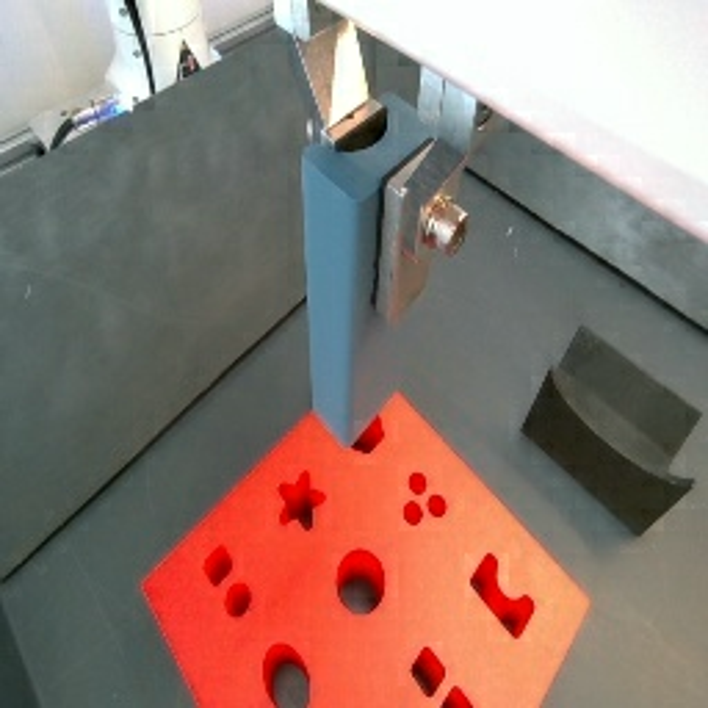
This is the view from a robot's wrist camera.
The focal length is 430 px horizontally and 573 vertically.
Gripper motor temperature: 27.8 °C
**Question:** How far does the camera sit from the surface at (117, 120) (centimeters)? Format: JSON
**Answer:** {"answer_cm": 39.7}

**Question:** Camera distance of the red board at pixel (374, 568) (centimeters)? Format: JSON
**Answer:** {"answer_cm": 33.2}

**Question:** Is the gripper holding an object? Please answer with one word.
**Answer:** Yes

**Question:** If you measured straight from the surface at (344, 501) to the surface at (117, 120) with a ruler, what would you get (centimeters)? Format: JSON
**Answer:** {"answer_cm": 33.1}

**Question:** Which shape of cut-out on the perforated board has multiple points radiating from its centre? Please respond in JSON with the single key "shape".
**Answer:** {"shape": "star"}

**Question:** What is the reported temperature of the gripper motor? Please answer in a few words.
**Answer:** 27.8 °C

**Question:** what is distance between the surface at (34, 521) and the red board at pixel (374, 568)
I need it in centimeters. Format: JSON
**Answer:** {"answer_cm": 28.5}

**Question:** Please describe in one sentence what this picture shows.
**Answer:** A metal gripper holds a long blue block above a red board with variously shaped holes, while a dark block with a curved recess rests nearby on a grey surface.

